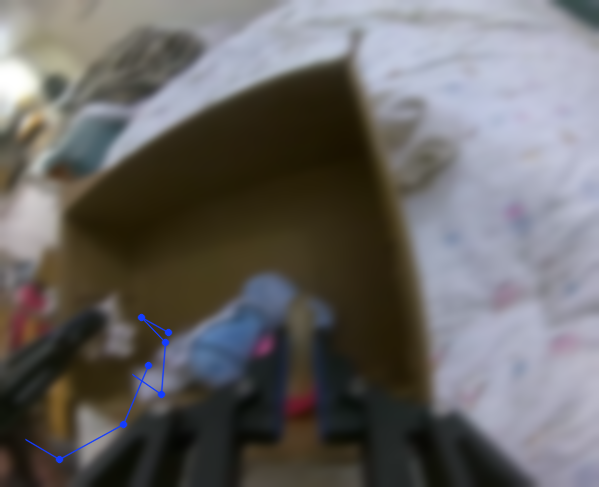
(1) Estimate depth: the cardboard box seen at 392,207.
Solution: 10.1cm
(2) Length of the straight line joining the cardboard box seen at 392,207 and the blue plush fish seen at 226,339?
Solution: 11.9cm
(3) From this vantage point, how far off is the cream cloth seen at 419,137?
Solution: 18.8cm
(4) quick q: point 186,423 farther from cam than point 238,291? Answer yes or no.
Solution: no
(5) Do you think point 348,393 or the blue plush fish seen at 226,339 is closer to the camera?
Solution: point 348,393
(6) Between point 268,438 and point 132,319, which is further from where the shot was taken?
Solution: point 132,319
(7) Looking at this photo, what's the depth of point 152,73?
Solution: 58.8cm
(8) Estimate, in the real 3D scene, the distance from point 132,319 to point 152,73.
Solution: 71.8cm
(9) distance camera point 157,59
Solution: 61.6cm
